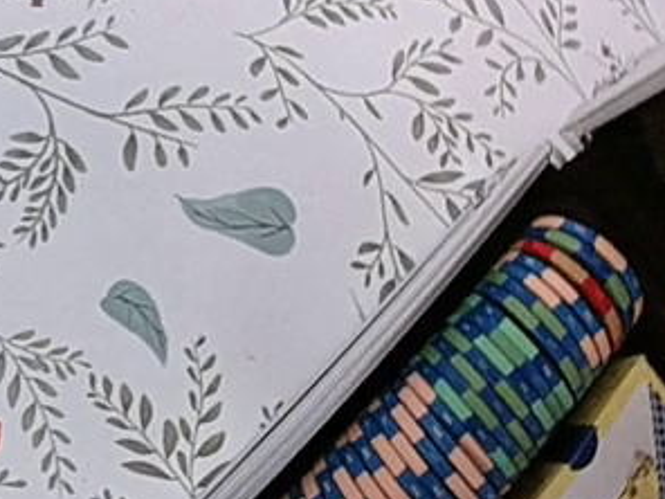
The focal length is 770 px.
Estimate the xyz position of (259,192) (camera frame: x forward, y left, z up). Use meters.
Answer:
(0.204, 0.019, 0.015)

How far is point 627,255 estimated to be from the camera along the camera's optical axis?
0.189m

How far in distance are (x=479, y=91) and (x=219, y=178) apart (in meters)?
0.089

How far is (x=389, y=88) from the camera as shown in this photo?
0.225 metres

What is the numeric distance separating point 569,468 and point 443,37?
0.134 meters

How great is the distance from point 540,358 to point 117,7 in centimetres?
14.6

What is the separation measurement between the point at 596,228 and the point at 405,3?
95 millimetres

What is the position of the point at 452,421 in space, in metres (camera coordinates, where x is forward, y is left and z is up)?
(0.161, -0.026, -0.036)

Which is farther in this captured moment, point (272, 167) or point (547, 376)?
point (272, 167)

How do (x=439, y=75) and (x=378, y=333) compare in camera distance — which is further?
(x=439, y=75)

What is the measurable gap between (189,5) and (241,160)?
0.049 meters

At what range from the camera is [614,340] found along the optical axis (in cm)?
18.3

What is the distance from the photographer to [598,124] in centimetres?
19.4

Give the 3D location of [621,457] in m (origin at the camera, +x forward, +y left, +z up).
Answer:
(0.187, -0.077, -0.053)

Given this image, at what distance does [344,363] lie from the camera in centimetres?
17.4

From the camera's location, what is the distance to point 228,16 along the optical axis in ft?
0.700

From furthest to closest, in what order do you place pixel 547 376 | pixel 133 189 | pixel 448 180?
pixel 448 180 > pixel 133 189 > pixel 547 376

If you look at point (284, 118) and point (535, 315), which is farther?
point (284, 118)

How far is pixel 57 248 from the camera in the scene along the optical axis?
7.20 inches

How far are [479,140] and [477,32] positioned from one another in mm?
38

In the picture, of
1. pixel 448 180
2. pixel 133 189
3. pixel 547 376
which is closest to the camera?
pixel 547 376

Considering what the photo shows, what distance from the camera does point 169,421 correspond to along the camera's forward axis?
18.2 centimetres

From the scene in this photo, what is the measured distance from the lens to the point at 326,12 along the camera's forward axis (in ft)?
0.737
